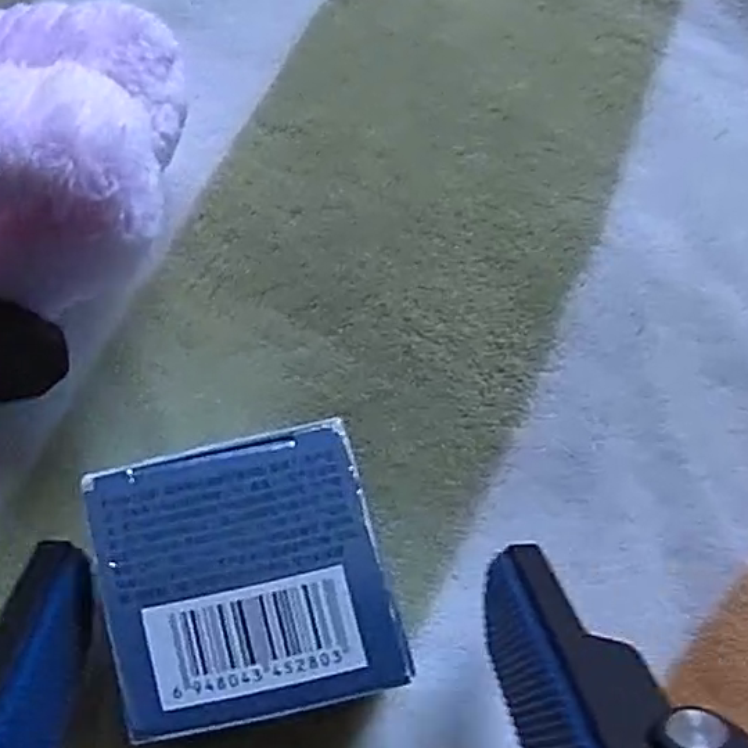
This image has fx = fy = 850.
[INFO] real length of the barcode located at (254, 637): 26 millimetres.
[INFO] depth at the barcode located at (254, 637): 103 millimetres.
